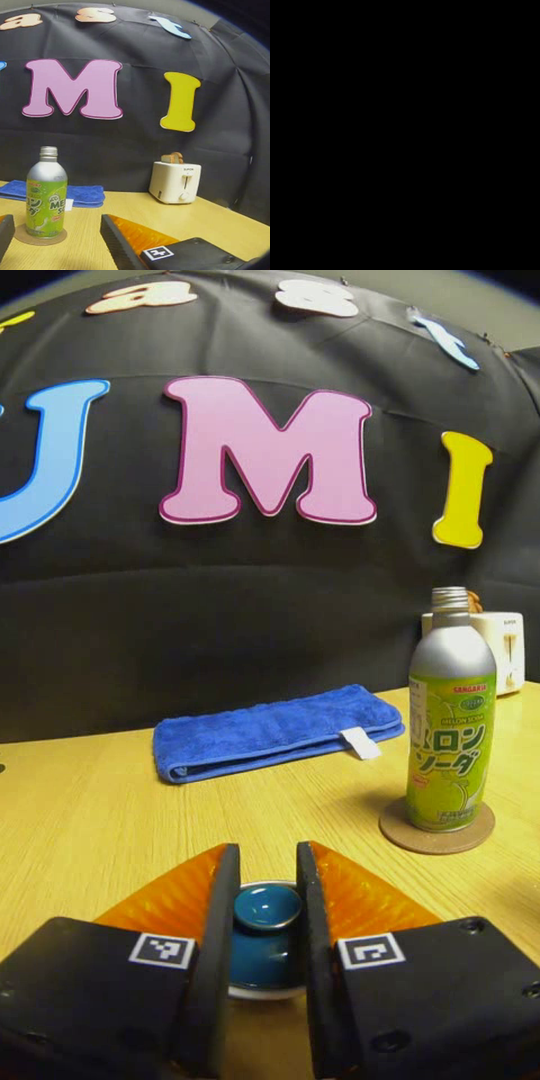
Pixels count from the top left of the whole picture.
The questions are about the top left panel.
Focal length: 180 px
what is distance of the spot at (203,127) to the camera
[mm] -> ~709 millimeters.
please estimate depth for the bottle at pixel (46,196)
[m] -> ~0.208 meters.
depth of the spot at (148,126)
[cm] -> ~65.9 centimeters.
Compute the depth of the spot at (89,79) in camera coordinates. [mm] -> ~588 millimeters.
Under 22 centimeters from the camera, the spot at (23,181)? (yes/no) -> No.
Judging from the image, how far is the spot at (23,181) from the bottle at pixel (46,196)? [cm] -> ~46.5 centimeters.
